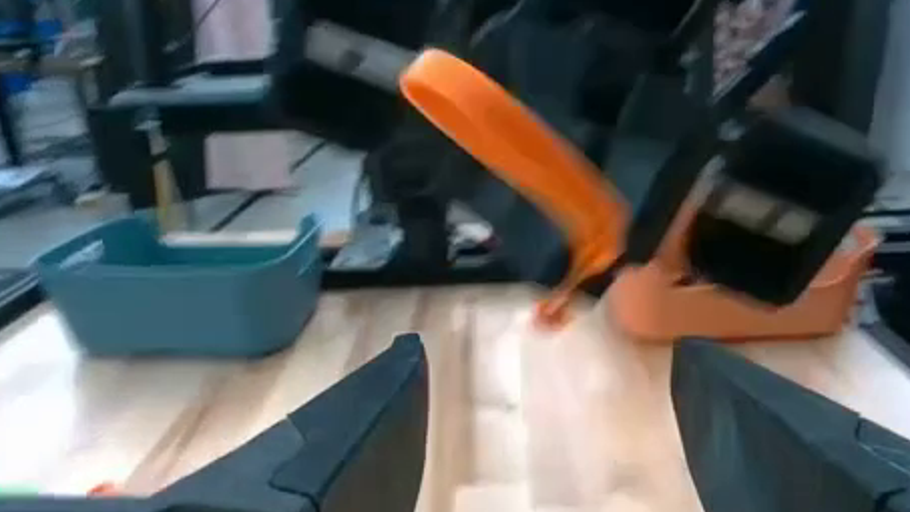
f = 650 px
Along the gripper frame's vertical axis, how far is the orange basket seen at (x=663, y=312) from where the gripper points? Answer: down 156 millimeters
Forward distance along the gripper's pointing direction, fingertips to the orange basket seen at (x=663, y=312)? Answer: 348 millimeters
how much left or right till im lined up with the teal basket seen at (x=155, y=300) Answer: left 259 millimeters
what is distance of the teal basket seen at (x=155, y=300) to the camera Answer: 474 millimeters
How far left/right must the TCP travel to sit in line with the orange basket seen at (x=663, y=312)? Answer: right 116 millimeters
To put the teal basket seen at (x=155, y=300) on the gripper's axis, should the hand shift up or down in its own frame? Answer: down
